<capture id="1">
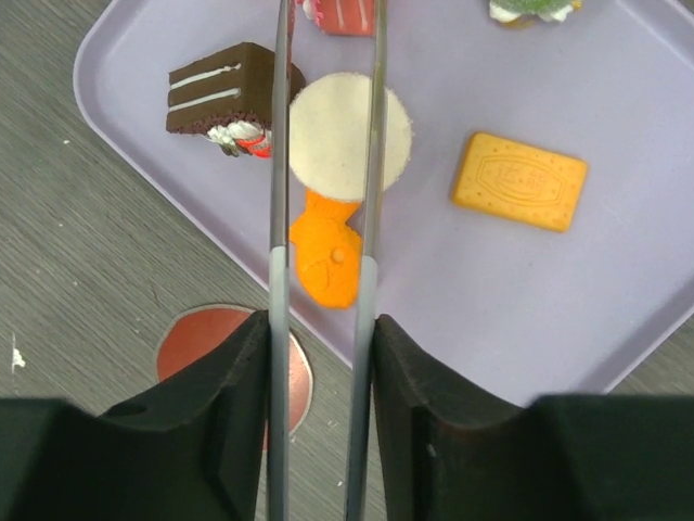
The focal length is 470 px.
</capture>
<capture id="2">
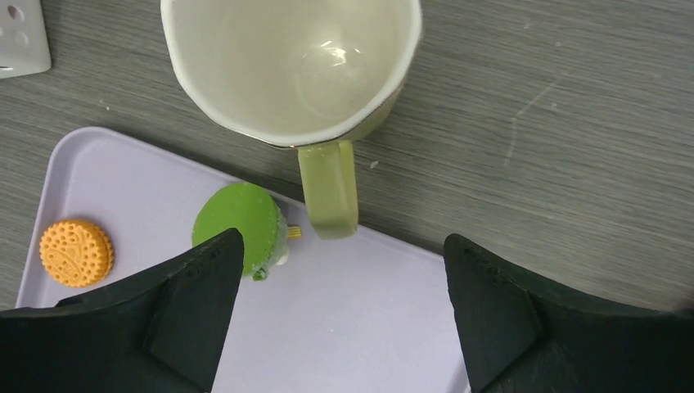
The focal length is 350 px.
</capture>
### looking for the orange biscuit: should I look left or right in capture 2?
Left

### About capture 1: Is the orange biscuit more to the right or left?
Right

